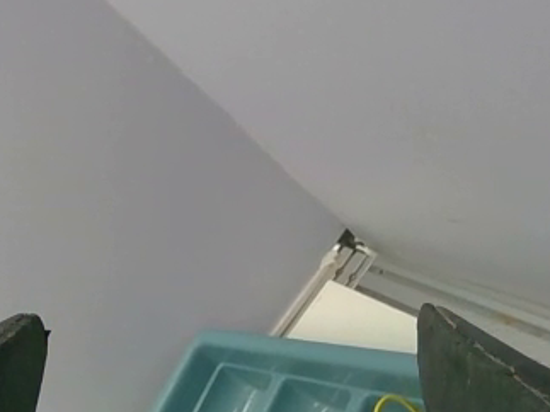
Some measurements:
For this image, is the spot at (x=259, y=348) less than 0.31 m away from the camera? no
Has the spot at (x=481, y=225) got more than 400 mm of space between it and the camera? yes
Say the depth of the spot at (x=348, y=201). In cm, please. about 78.3 cm
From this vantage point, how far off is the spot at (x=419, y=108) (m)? about 0.498 m
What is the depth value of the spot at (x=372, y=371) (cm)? about 56.5 cm
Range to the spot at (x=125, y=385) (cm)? about 79.6 cm
